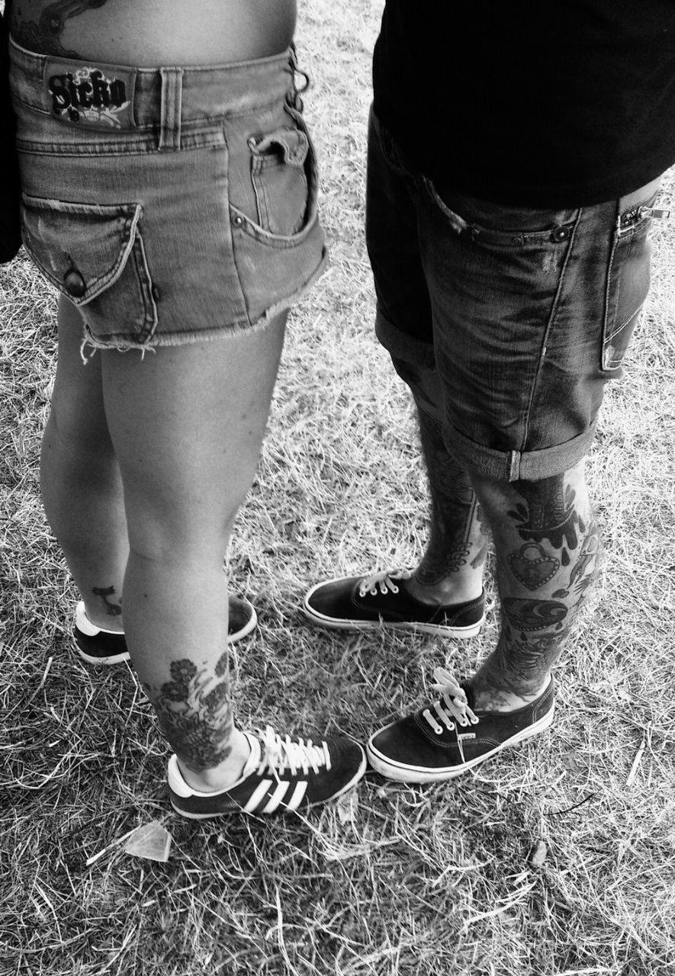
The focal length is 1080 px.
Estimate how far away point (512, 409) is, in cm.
102.5
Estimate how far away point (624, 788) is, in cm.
136.6
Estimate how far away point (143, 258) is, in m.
0.856
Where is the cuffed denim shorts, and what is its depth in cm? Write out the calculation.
Position in the image: (504, 311)
Opposite edges: (372, 115), (589, 446)
Size in the image = √((589 − 372)² + (446 − 115)²) = 396 px
True size ≈ 36.7 cm
Distance = focal length × true size ÷ size in the image = 1080 × 36.7 ÷ 396 = 100.1 cm
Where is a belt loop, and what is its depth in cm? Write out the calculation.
Position in the image: (171, 107)
Opposite edges: (169, 149), (172, 67)
Size in the image = √((172 − 169)² + (149 − 67)²) = 82 px
True size ≈ 6.2 cm
Distance = focal length × true size ÷ size in the image = 1080 × 6.2 ÷ 82 = 81.7 cm
